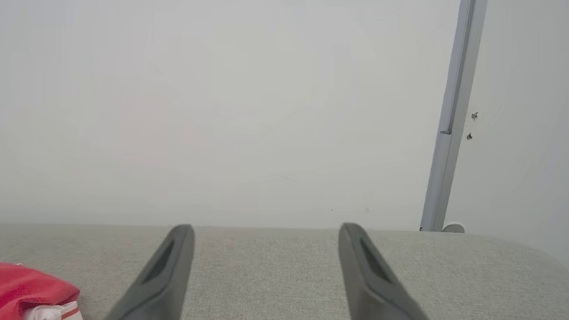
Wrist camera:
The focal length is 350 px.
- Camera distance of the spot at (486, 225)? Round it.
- 75 cm
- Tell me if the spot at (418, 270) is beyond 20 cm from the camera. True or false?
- true
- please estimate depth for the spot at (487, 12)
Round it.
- 61 cm
